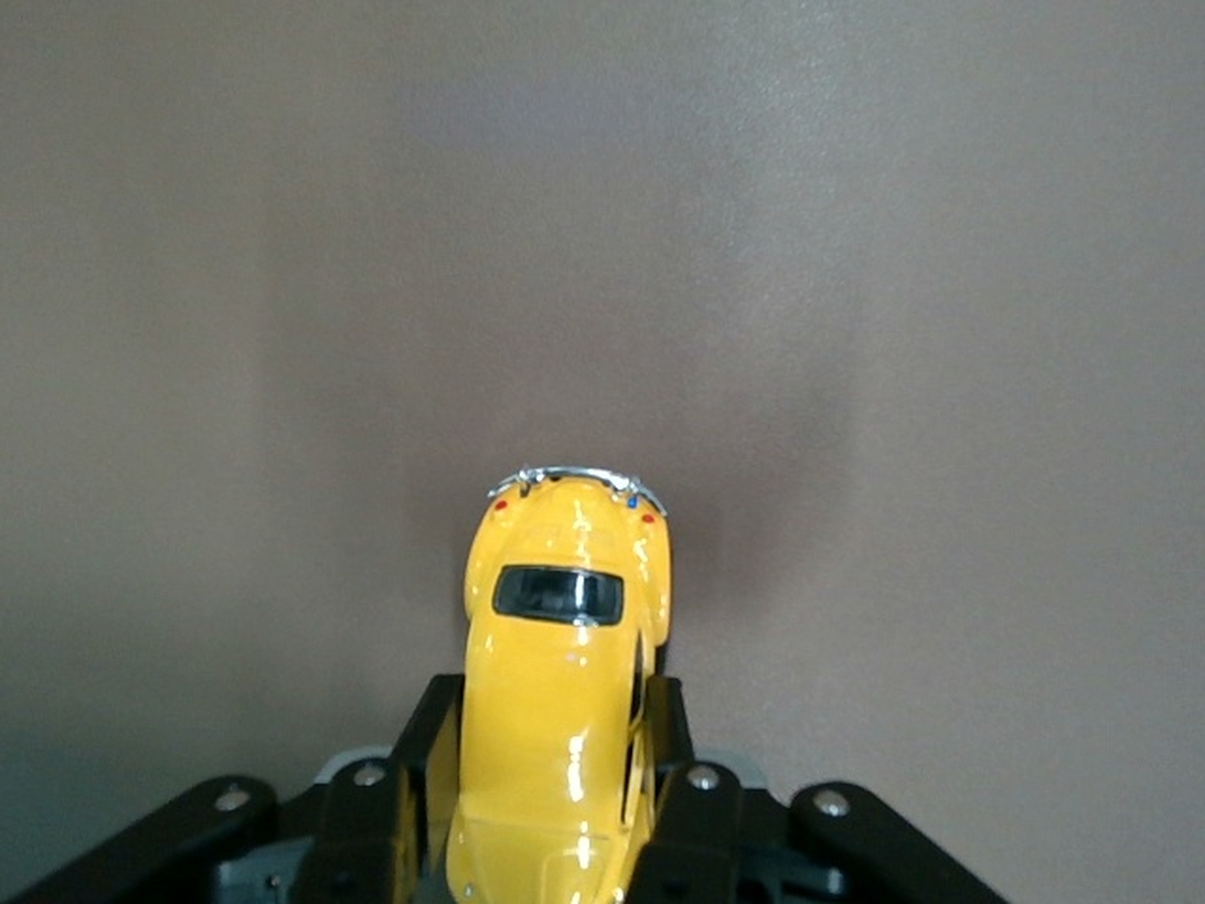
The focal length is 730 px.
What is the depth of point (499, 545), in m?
0.150
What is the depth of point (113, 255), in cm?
16.0
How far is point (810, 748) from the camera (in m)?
0.157
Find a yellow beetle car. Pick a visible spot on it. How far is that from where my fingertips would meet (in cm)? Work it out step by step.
Where the fingertips would meet: at (559, 720), depth ≈ 16.4 cm
Yellow beetle car: at (567, 575), depth ≈ 14.6 cm
Ahead = object depth - fingertip depth = 14.6 - 16.4 = -1.8 cm
Right of the fingertips ≈ 0.3 cm
Down from the fingertips ≈ -3.6 cm
Straight-line distance = √(ahead² + right² + down²) = √((-1.8)² + 0.3² + (-3.6)²) = 4.0 cm
